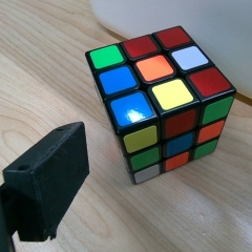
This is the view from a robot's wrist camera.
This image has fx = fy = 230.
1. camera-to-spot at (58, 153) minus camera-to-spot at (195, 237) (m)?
-0.04 meters
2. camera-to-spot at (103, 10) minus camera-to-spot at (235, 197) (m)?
0.07 meters
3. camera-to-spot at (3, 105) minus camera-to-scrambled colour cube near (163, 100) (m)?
0.09 meters
